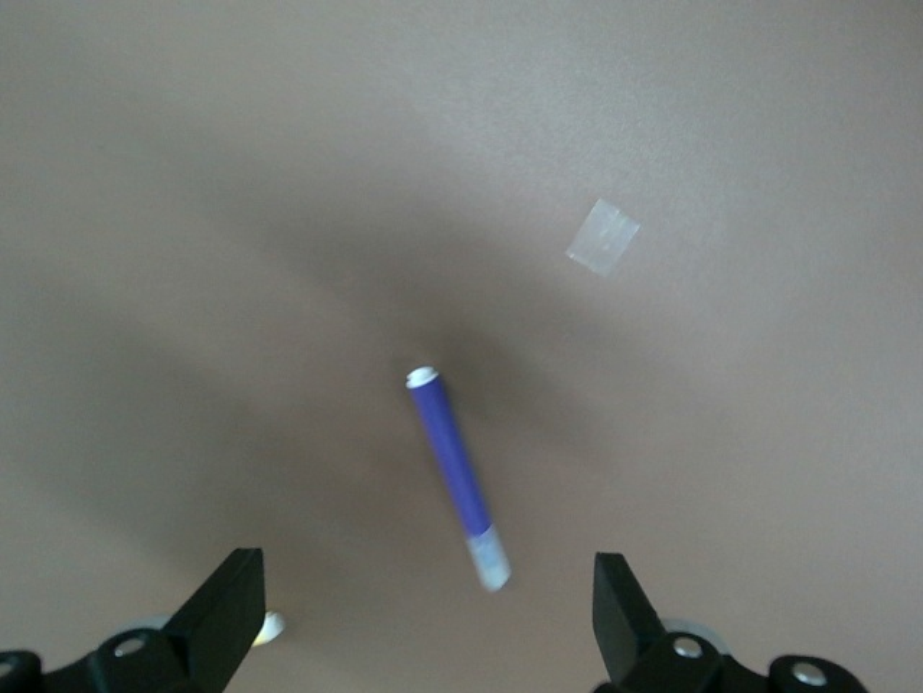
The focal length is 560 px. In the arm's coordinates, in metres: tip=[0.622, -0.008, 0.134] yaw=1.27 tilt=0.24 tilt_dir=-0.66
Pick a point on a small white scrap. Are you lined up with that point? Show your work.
Small white scrap: at (607, 231)
Going straight down, the gripper lands at: (467, 392)
Offset right in the image ≈ 0.069 m
Offset up in the image ≈ 0.082 m
Image right, in the arm's axes = (cos(yaw), sin(yaw)) = (cos(1.27), sin(1.27)) = (0.296, 0.955)
Image up, in the arm's axes = (-sin(yaw), cos(yaw)) = (-0.955, 0.296)
Move = offset right * image right + offset up * image up = 0.069 * (0.296, 0.955) + 0.082 * (-0.955, 0.296) = (-0.058, 0.090) m
Target = tip + move = (0.622, -0.008) + (-0.058, 0.090) = (0.564, 0.082) m
Length of the move = sqrt((-0.058)^2 + 0.090^2) = 0.107 m
Lined up (within 0.02 m)? 0.107 >= 0.02, so no
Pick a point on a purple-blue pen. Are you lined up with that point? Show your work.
Purple-blue pen: at (424, 383)
Going straight down, the gripper lands at: (467, 392)
Offset right in the image ≈ -0.021 m
Offset up in the image ≈ 0.007 m
Image right, in the arm's axes = (cos(yaw), sin(yaw)) = (cos(1.27), sin(1.27)) = (0.296, 0.955)
Image up, in the arm's axes = (-sin(yaw), cos(yaw)) = (-0.955, 0.296)
Move = offset right * image right + offset up * image up = -0.021 * (0.296, 0.955) + 0.007 * (-0.955, 0.296) = (-0.013, -0.018) m
Target = tip + move = (0.622, -0.008) + (-0.013, -0.018) = (0.609, -0.026) m
Length of the move = sqrt((-0.013)^2 + (-0.018)^2) = 0.022 m
Lined up (within 0.02 m)? 0.022 >= 0.02, so no
